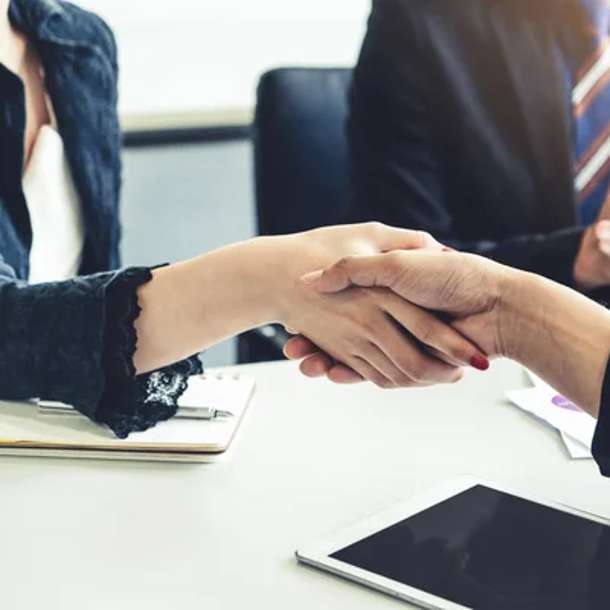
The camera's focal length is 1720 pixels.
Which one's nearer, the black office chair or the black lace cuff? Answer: the black lace cuff
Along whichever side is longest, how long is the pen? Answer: 0.15 m
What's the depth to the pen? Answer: 1.31 m
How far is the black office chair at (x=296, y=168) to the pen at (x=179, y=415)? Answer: 0.62 m
